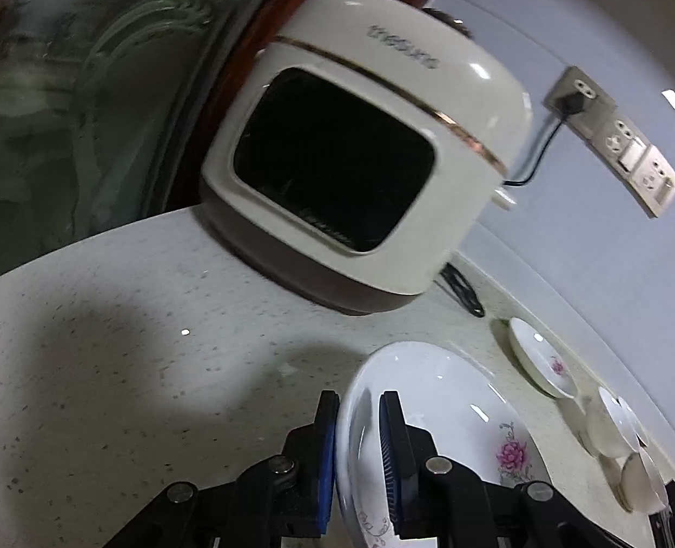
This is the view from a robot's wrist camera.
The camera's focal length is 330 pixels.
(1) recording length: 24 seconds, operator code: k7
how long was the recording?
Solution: the recording was 24 seconds long.
(2) depth from camera for the speckled counter @ column 93, row 427
Solution: approx. 0.096 m
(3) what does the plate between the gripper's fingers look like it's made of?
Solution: it looks like glazed ceramic or porcelain.
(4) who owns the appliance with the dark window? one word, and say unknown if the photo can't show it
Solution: unknown
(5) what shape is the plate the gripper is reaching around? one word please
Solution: round
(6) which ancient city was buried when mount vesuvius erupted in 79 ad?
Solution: pompeii was buried by the eruption.
